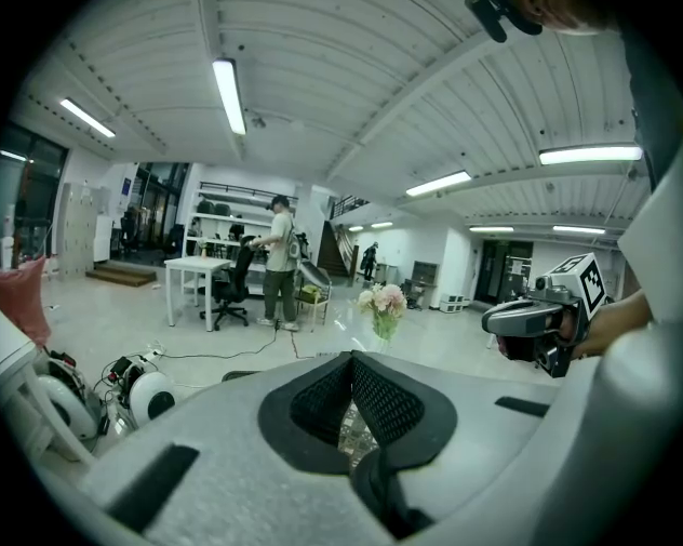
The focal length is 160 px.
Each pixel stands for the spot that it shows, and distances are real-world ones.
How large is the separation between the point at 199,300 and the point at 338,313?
241.1 cm

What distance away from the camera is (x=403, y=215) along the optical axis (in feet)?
16.954

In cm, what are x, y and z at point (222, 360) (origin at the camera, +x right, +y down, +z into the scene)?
(-106.2, 77.5, 117.4)

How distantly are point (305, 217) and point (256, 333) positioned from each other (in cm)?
251.0

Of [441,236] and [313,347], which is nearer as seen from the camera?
[313,347]

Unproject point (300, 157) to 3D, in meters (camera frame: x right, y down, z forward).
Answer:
(-0.804, -2.259, 2.769)

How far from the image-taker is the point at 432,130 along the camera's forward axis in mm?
1506

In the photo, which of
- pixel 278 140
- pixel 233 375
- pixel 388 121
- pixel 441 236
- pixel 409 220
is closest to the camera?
pixel 233 375

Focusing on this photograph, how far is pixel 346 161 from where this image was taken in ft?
7.992

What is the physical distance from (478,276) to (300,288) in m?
6.228

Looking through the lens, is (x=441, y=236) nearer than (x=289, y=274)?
No

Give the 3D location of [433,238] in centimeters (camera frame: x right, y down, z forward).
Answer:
(262.9, -99.0, 423.4)

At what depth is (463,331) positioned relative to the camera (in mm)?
2759

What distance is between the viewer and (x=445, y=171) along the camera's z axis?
2285mm

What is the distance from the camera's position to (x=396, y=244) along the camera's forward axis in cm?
541.1

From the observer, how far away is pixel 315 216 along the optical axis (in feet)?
18.094

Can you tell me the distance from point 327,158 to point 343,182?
2.776ft

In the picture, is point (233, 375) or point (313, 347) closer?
point (233, 375)

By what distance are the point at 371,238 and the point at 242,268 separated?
205.86 inches

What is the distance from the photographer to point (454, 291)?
14.589ft

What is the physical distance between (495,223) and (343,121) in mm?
4424

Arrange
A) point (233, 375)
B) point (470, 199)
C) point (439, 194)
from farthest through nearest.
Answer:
point (470, 199)
point (439, 194)
point (233, 375)

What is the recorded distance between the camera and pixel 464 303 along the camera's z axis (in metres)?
4.697
